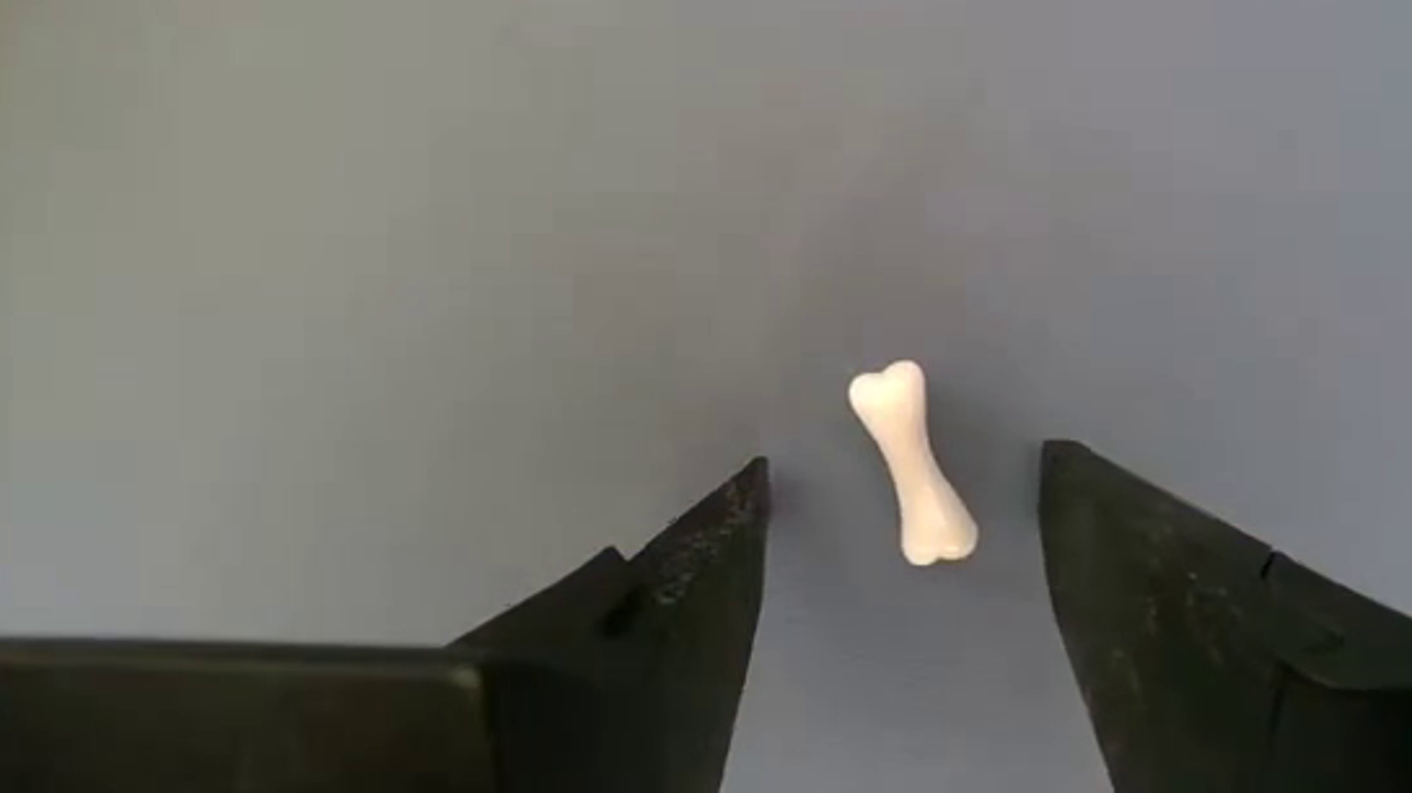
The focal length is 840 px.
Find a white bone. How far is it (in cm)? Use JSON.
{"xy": [884, 392], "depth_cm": 9.9}
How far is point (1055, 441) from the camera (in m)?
0.102
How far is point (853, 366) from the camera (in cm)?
10.2
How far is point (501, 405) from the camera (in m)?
0.102
